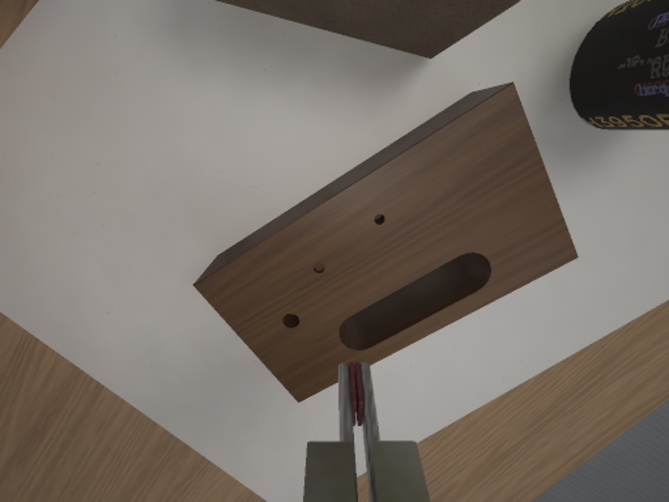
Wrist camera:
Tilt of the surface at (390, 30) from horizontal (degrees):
90
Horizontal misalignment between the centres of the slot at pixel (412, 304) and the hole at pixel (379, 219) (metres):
0.06
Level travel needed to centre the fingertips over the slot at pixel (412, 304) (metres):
0.05
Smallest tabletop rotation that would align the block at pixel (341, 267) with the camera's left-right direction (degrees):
32
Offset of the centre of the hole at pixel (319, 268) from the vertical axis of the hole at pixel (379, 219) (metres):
0.05
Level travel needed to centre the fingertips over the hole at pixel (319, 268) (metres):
0.03
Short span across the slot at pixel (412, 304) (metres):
0.03
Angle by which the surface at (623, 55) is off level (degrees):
90
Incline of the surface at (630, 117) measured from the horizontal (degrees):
89
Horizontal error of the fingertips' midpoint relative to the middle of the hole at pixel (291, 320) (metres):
0.04
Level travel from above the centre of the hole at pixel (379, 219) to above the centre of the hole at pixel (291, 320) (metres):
0.09
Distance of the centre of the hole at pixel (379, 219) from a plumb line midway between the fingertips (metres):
0.06
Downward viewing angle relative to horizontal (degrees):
69
